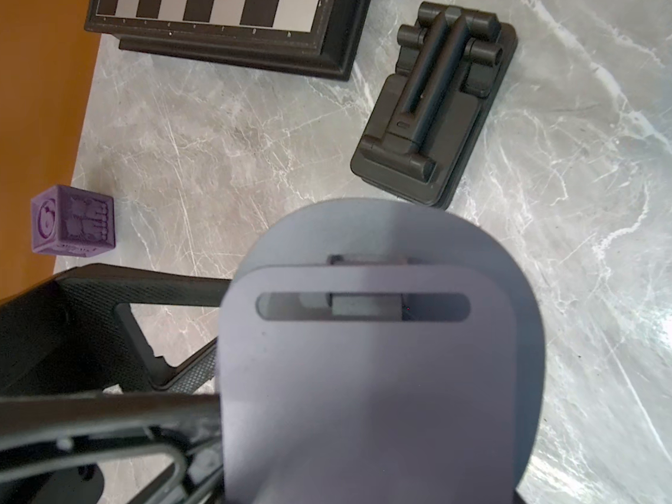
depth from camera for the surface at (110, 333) 0.160 m.
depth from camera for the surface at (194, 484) 0.085 m.
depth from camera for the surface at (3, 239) 0.545 m.
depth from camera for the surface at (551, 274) 0.222 m.
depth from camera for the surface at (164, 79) 0.433 m.
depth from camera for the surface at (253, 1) 0.317 m.
